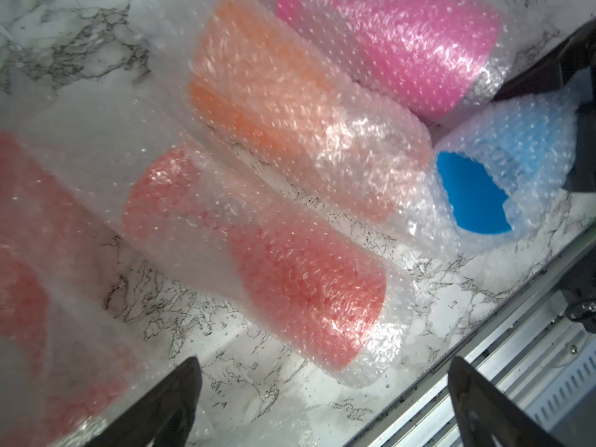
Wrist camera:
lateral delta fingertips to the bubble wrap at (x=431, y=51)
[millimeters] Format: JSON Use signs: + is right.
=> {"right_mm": 87}
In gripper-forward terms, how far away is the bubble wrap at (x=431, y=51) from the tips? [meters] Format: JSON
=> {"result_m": 0.167}
